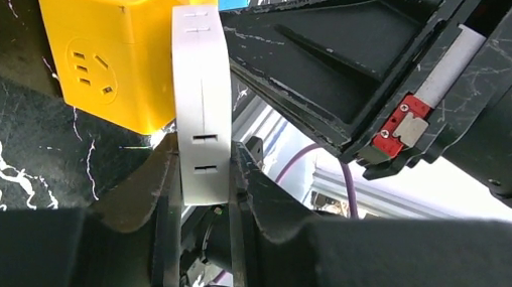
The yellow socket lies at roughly 158 millimetres from the camera.
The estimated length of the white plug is 71 millimetres.
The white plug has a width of 17 millimetres.
